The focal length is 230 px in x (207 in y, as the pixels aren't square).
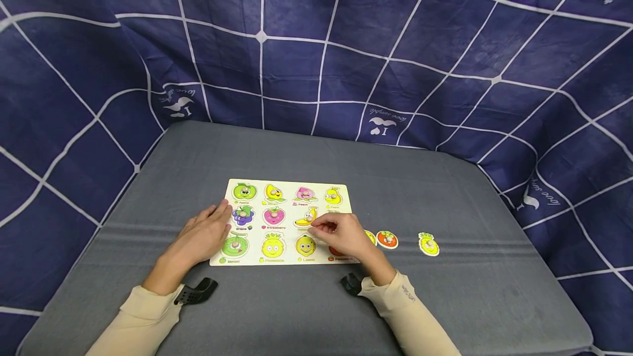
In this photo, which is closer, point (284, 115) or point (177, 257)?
point (177, 257)

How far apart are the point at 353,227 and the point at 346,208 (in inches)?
6.32

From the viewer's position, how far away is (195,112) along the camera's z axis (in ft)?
2.13

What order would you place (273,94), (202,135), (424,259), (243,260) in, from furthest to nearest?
(202,135), (273,94), (424,259), (243,260)

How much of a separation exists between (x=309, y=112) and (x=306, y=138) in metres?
0.11

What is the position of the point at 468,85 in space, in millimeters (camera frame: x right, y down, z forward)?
(374, -261, 576)

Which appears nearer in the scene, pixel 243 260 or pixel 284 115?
pixel 243 260

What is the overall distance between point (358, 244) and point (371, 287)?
0.08 m

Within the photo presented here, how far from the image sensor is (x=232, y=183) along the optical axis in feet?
1.79

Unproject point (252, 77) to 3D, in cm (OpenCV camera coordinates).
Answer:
(-16.3, -26.7, 54.4)

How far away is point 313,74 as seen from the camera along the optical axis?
22.46 inches

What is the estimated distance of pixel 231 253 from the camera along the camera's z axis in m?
0.44

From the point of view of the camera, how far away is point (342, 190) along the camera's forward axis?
23.46 inches

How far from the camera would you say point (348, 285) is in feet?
1.37

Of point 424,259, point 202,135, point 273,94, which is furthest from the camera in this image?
point 202,135

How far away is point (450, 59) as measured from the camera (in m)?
0.52

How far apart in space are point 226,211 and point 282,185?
0.15 m

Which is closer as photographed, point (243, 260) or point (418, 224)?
point (243, 260)

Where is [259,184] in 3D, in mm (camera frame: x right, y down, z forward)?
(-150, 18, 559)

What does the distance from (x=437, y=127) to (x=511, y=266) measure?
454mm

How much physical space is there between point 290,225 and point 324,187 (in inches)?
5.76

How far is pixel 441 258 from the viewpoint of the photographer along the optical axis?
1.723ft

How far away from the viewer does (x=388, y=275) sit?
37.9cm
